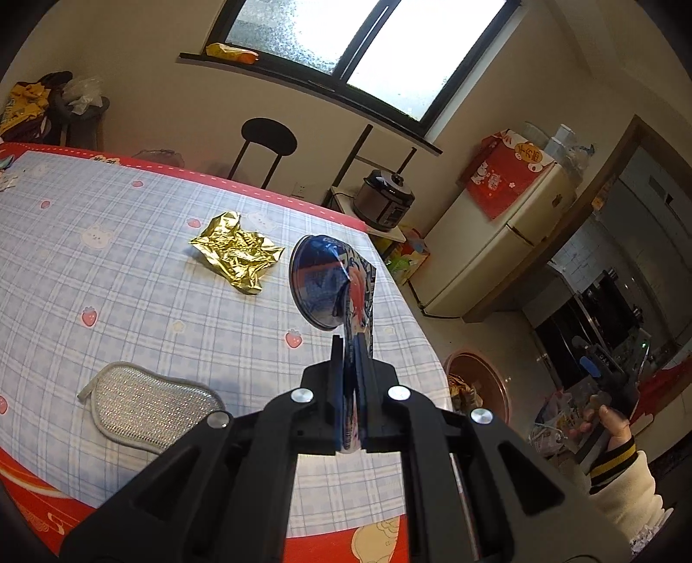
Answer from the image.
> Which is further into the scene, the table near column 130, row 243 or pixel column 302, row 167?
pixel column 302, row 167
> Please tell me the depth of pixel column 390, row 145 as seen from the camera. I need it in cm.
139.7 centimeters
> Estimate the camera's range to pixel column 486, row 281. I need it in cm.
168.2 centimeters
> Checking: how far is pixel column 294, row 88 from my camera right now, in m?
1.006 meters
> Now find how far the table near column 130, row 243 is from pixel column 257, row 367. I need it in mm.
280 millimeters
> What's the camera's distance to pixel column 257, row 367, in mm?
308 millimeters
